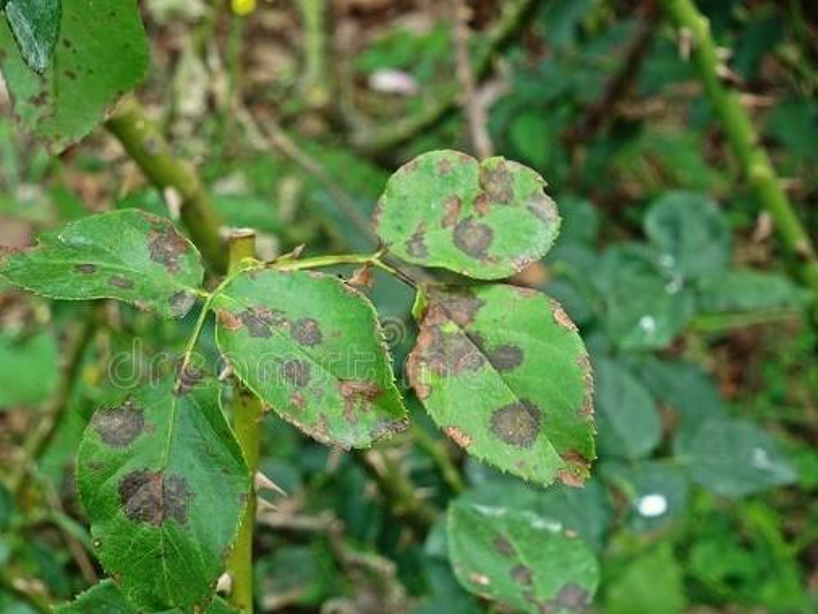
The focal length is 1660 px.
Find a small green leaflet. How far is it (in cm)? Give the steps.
Location: (164, 493)
Opposite edges: (164, 606), (167, 379)
Size in pixels = sqrt((167 - 164)**2 + (606 - 379)**2) = 227 px
Real size ~ 3.7 cm
Distance = focal length * real size / size in pixels = 1660 * 3.7 / 227 = 27.1 cm
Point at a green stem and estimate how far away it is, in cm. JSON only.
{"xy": [250, 449], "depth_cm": 29.7}
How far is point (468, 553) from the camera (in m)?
0.360
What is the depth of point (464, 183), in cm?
29.1
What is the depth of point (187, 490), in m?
0.269
